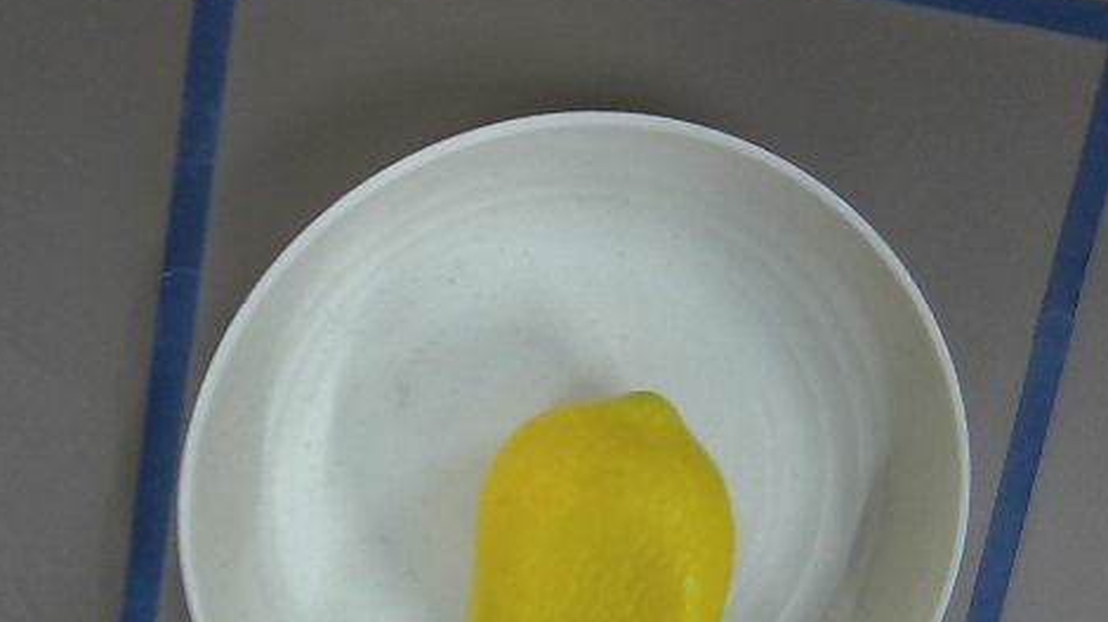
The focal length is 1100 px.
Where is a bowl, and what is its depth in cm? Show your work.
Position in the image: (541, 262)
Edges: (180, 497), (965, 497)
Span in pixels = 965 − 180 = 785 px
Actual span ≈ 19.3 cm
Distance from the camera = focal length × actual span ÷ span in pixels = 1100 × 19.3 ÷ 785 = 27.0 cm
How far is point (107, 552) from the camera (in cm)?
29.5
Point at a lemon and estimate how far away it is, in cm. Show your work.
Position in the image: (607, 531)
Edges: (478, 565), (726, 590)
Span in pixels = √((726 − 478)² + (590 − 565)²) = 249 px
Actual span ≈ 5.5 cm
Distance from the camera = focal length × actual span ÷ span in pixels = 1100 × 5.5 ÷ 249 = 24.3 cm
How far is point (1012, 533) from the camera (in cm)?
30.5
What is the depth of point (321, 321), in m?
0.28
